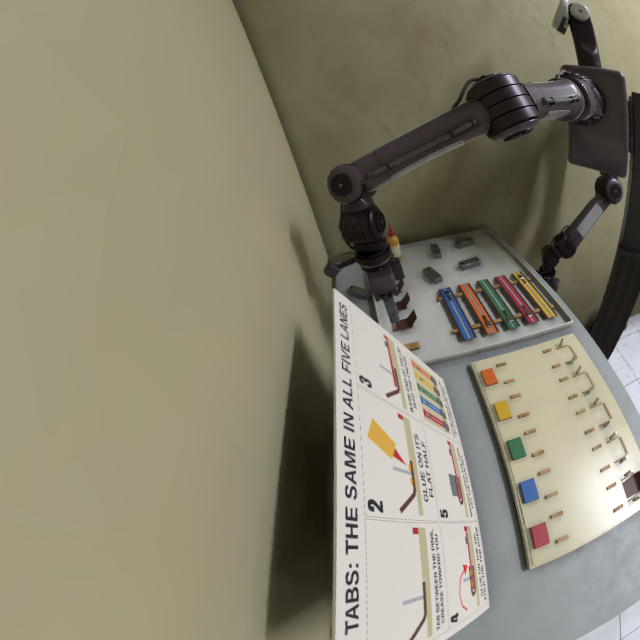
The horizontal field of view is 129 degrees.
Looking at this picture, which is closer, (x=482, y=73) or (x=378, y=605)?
(x=378, y=605)

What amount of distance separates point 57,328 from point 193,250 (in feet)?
0.464

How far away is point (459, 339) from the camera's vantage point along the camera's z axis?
1.852ft

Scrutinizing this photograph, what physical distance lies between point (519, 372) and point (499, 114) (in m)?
0.442

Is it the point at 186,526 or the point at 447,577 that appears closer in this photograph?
the point at 186,526

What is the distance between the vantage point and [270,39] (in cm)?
51.3

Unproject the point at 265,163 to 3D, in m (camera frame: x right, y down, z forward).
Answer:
(-0.102, -0.293, 0.469)

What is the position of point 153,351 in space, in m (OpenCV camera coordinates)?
(-0.103, 0.019, 0.153)

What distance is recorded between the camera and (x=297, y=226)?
0.620 meters

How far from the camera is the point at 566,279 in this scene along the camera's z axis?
0.982 metres

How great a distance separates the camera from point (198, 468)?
0.533 ft

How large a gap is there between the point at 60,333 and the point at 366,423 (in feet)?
0.818

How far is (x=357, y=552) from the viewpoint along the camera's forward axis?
155 millimetres

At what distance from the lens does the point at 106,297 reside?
0.405 feet

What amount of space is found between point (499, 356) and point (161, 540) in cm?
58.9

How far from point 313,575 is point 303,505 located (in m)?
0.108

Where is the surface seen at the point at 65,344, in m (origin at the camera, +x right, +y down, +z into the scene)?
(-0.118, 0.011, 0.093)

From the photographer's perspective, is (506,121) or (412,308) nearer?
(506,121)

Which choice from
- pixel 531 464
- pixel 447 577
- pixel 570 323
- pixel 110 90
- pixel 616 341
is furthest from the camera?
pixel 616 341

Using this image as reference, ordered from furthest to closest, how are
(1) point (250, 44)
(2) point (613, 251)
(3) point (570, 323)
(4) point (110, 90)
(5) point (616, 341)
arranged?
(2) point (613, 251) > (5) point (616, 341) > (1) point (250, 44) > (3) point (570, 323) > (4) point (110, 90)

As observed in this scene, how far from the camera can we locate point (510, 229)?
0.869 meters

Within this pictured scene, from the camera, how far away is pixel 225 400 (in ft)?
0.717

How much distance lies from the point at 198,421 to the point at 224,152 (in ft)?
1.022
